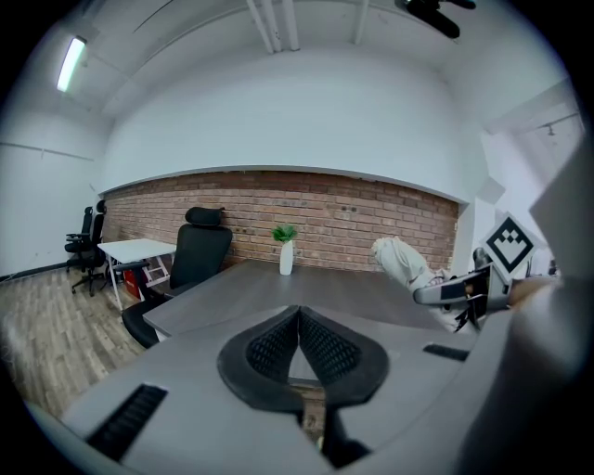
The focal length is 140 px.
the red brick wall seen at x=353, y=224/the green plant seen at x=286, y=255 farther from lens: red brick wall
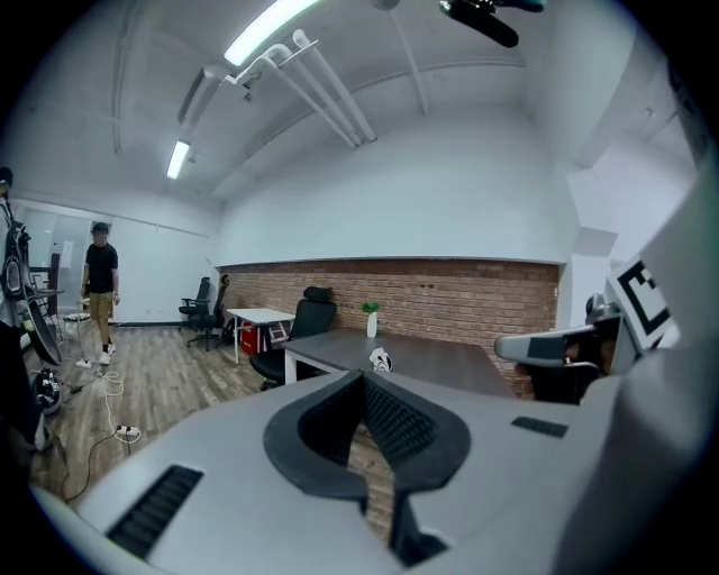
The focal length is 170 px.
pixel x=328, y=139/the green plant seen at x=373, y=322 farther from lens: pixel x=328, y=139
